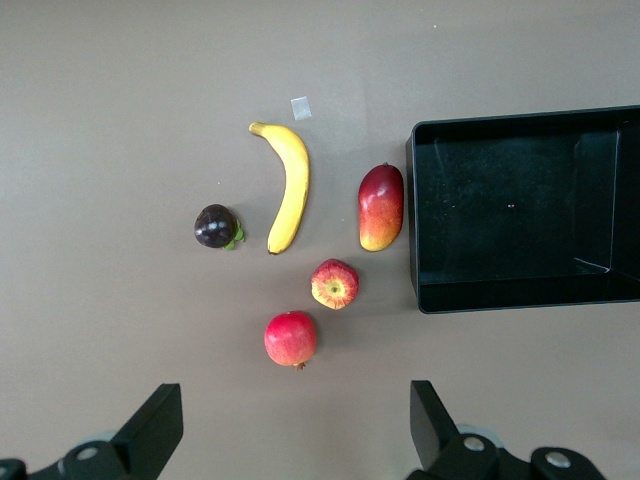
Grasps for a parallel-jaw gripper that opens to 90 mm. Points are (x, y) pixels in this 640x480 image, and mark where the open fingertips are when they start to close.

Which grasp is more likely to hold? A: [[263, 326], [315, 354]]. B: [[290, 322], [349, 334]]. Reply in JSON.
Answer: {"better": "A", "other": "finger_hits_object"}

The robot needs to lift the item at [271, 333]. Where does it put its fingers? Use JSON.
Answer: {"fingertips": [[262, 330], [320, 346]]}

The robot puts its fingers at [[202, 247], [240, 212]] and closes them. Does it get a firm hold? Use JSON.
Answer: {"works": true}

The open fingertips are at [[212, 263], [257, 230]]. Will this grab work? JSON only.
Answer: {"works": false, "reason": "slips"}

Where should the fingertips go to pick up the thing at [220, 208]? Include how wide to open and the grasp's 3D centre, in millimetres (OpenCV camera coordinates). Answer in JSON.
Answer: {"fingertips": [[205, 200], [231, 252]], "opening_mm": 85, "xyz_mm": [-153, -26, 568]}

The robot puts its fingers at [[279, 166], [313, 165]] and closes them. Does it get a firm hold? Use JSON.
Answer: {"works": true}

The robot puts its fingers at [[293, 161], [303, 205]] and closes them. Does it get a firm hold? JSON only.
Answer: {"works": false, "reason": "too_narrow"}

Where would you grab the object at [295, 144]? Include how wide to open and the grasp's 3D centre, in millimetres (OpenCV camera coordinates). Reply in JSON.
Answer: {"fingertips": [[279, 187], [317, 181]], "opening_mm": 56, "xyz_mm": [-36, -87, 568]}

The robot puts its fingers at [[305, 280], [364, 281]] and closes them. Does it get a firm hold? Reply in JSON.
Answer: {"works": true}

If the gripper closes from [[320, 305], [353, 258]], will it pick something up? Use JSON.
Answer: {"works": true}

